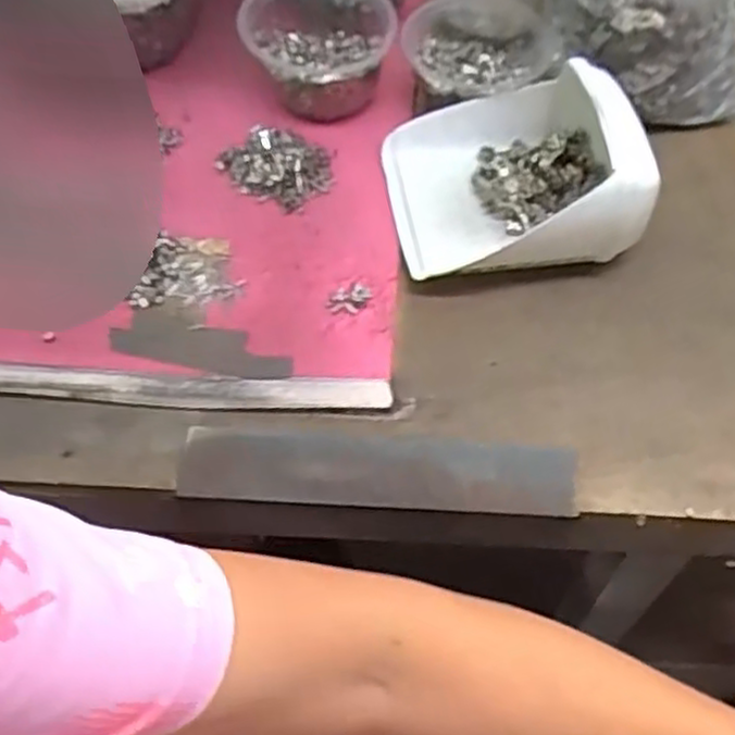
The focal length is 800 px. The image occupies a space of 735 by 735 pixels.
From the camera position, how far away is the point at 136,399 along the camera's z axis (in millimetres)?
540

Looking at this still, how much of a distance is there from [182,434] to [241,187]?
0.661 ft

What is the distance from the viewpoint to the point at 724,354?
0.54 meters

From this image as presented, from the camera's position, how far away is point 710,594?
113.2cm

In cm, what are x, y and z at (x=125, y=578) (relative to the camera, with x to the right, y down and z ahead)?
(-8.1, 7.2, 27.7)

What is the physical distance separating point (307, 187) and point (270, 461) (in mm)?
225

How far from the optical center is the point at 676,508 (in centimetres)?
48.1

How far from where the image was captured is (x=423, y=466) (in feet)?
1.65

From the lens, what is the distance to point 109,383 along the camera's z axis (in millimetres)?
541

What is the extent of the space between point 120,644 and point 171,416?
27.9cm

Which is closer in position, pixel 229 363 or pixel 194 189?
pixel 229 363

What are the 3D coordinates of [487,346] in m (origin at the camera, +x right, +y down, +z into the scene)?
(0.084, -0.014, 0.556)

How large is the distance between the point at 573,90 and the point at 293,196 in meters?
0.22

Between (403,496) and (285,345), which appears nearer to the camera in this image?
(403,496)

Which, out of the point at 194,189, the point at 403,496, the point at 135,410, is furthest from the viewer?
the point at 194,189

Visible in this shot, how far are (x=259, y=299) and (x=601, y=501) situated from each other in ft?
0.88

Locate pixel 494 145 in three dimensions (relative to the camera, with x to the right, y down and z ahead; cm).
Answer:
(9.8, -16.8, 62.9)

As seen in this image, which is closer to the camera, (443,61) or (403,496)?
(403,496)

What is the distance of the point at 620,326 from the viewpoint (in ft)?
1.84

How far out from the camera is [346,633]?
0.32m

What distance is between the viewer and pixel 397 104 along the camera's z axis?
26.51 inches

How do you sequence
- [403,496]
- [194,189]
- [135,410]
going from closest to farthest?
[403,496] < [135,410] < [194,189]

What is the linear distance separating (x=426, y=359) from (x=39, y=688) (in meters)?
0.34
